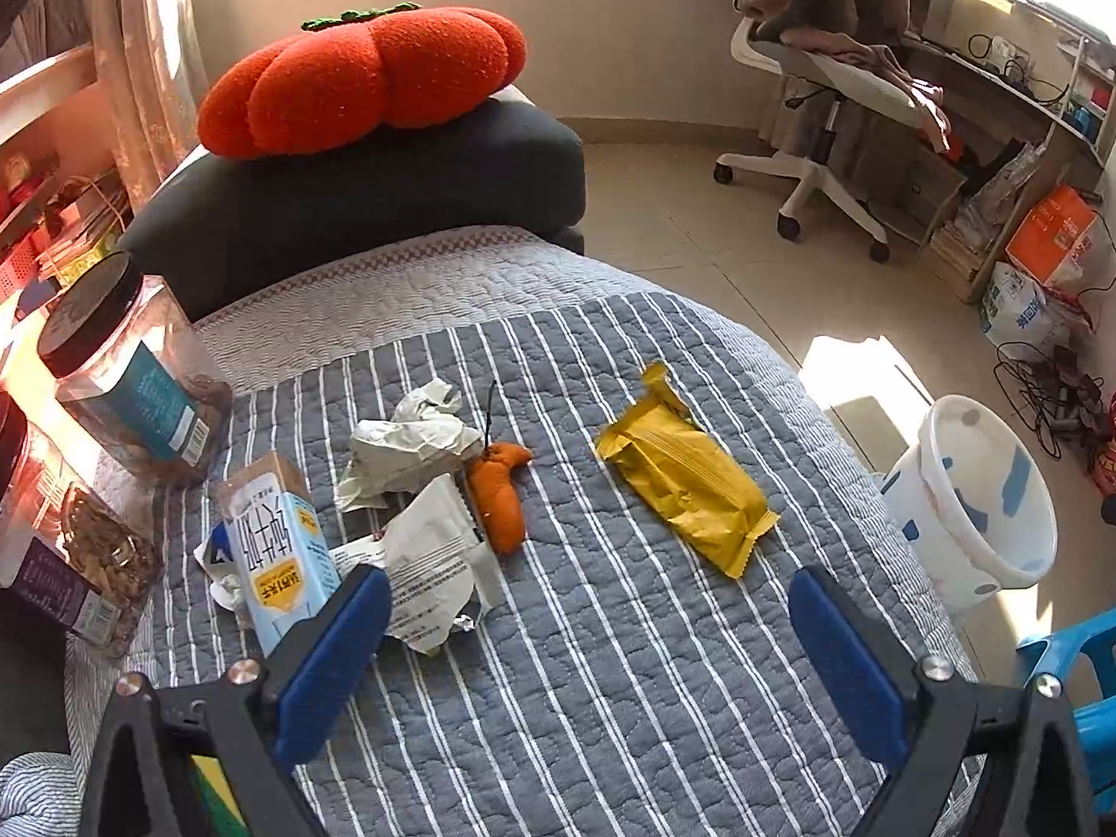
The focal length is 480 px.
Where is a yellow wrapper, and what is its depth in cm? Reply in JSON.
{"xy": [687, 483], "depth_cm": 28.8}
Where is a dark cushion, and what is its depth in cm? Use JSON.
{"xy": [363, 190], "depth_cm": 37.3}
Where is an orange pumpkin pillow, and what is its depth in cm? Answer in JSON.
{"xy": [363, 82], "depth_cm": 26.9}
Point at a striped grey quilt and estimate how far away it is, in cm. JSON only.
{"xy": [625, 722], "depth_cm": 21.4}
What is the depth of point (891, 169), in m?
1.312
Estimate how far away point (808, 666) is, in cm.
23.5
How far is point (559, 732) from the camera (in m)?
0.208
